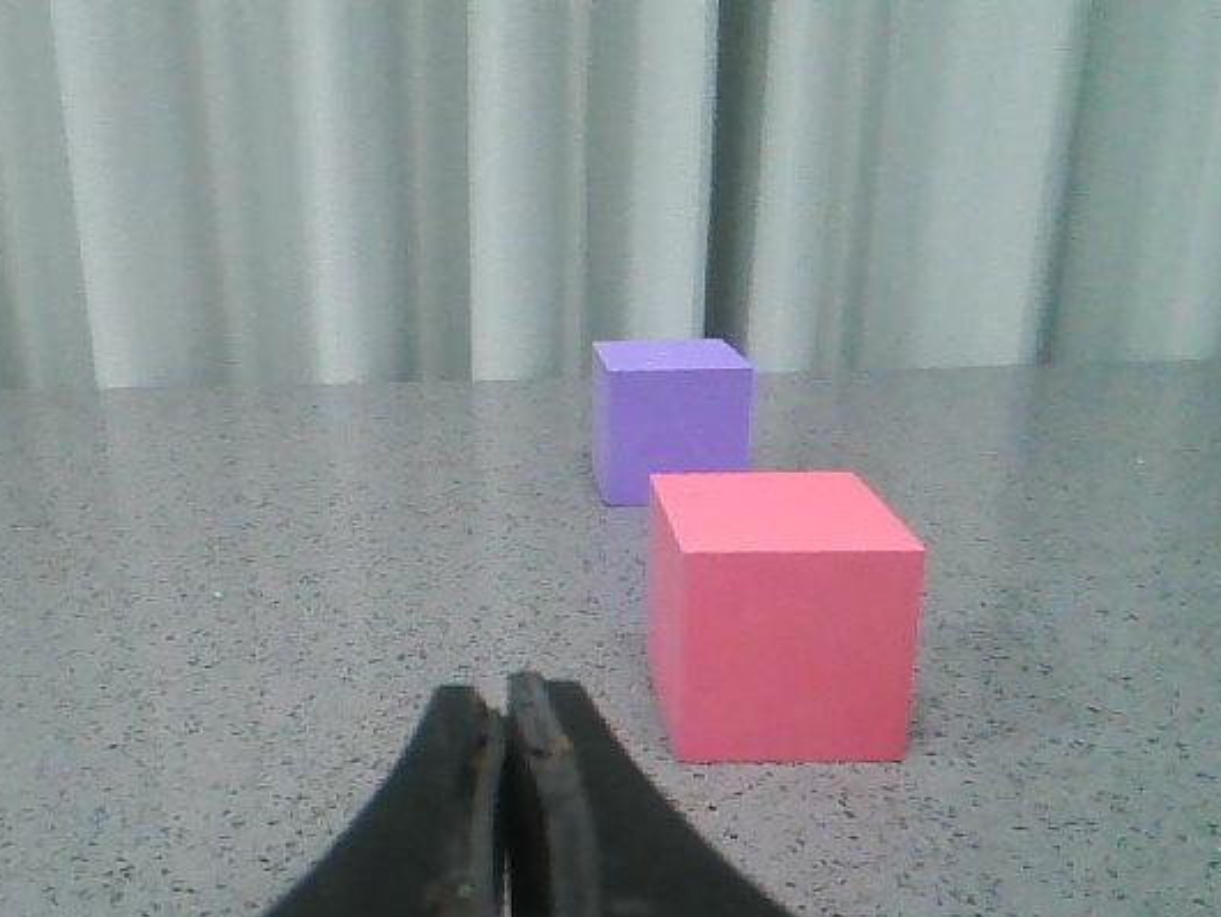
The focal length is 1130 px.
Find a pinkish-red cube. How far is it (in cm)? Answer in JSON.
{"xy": [784, 574], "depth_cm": 27.8}
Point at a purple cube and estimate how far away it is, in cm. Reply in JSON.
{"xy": [671, 402], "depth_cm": 46.8}
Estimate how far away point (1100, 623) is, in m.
0.37
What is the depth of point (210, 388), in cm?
69.0
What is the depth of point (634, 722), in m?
0.32
